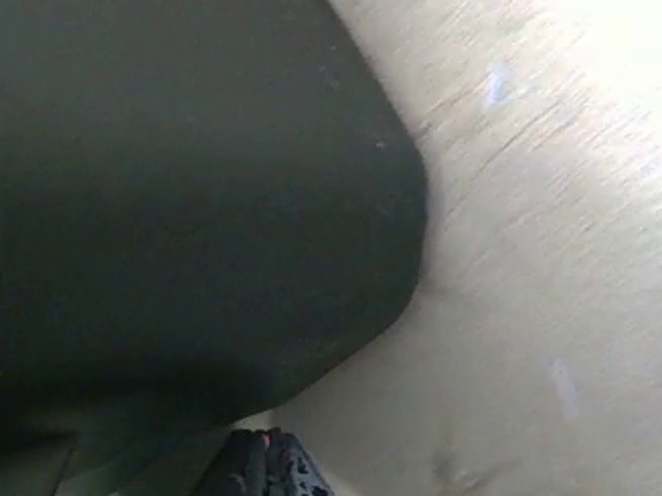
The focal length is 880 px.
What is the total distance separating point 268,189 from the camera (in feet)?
0.343

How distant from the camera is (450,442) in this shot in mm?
137

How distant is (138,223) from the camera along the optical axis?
8.7 centimetres

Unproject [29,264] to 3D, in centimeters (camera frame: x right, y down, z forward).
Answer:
(-2.7, 0.1, 7.8)

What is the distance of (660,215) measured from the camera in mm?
116

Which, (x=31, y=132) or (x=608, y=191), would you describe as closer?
(x=31, y=132)

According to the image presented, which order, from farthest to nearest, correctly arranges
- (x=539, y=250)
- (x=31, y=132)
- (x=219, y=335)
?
(x=539, y=250), (x=219, y=335), (x=31, y=132)

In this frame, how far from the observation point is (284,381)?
0.444 ft

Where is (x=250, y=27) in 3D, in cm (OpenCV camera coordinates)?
(-1.1, -3.0, 12.2)

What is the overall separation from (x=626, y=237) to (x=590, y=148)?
13mm

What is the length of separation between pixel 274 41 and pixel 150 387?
5.2 cm

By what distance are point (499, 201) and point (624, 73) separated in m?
0.024

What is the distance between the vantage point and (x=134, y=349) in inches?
3.70

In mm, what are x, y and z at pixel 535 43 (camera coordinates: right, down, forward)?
(28, -28, 126)

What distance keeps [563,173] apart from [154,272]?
62 millimetres

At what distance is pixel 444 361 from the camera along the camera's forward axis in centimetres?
13.8

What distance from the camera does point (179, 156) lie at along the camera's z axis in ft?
0.305

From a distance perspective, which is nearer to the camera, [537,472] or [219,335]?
[219,335]

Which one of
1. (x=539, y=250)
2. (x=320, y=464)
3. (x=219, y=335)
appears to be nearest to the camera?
(x=219, y=335)

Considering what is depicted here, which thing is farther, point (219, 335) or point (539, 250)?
point (539, 250)

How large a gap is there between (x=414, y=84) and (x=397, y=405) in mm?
51

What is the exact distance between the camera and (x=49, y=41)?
8.7cm
